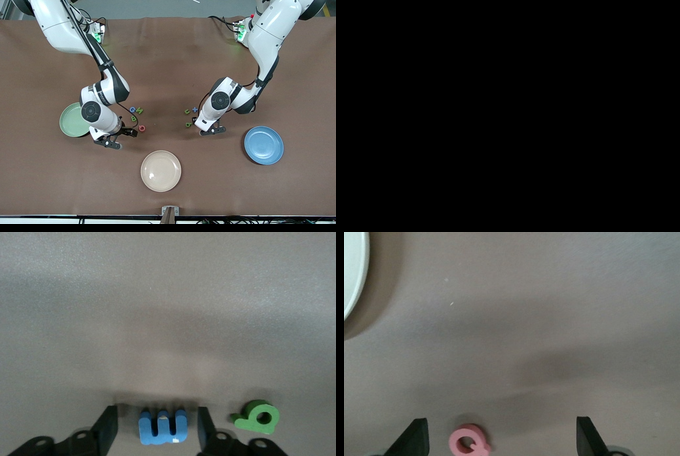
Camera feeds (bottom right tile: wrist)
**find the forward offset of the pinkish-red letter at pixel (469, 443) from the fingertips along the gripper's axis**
around 6.9cm

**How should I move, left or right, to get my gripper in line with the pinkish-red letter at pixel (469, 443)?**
left

